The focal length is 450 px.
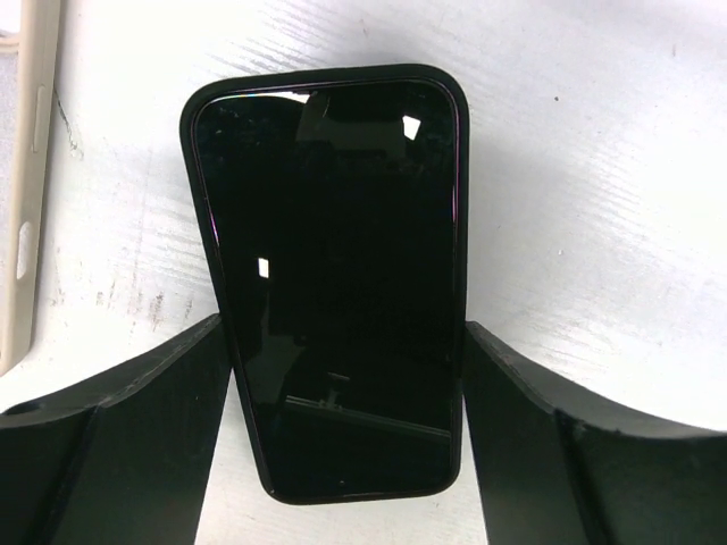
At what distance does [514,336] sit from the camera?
0.505 ft

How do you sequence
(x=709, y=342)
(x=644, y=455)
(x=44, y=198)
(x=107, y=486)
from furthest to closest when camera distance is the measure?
(x=709, y=342) → (x=44, y=198) → (x=107, y=486) → (x=644, y=455)

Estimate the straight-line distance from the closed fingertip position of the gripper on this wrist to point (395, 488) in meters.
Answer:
0.062

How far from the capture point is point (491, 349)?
114 millimetres

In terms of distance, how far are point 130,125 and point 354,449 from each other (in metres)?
0.123

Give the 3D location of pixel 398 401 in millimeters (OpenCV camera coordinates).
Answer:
(12, 40, 145)

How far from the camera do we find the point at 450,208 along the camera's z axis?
123mm

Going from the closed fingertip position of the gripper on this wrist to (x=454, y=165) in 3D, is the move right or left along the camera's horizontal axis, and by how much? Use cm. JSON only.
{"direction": "right", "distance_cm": 3.0}

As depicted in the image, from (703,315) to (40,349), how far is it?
231 mm

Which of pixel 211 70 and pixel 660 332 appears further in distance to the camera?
pixel 660 332

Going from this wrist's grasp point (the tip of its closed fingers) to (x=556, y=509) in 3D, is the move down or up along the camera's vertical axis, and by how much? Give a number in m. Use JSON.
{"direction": "down", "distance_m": 0.021}

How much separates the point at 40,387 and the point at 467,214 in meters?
0.164

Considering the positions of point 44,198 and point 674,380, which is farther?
point 674,380

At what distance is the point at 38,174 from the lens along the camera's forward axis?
129mm

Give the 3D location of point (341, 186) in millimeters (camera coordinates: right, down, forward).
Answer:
(-5, -24, 120)

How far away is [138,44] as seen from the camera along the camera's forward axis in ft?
0.385

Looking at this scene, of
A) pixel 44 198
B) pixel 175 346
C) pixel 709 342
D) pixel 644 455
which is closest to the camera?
pixel 644 455

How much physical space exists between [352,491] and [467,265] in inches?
3.56

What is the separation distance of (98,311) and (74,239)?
0.026 metres

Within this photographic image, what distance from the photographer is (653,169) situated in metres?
0.131

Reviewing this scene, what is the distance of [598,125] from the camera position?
126mm

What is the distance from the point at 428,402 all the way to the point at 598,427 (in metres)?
0.085

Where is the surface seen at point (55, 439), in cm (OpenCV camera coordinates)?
(-4.3, 2.3, 6.2)

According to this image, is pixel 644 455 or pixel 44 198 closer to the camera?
pixel 644 455

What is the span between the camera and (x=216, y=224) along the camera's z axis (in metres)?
0.125

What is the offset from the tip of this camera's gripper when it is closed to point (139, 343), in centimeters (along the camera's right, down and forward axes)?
(-7.3, 0.6, 0.6)

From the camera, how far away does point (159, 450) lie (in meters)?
0.094
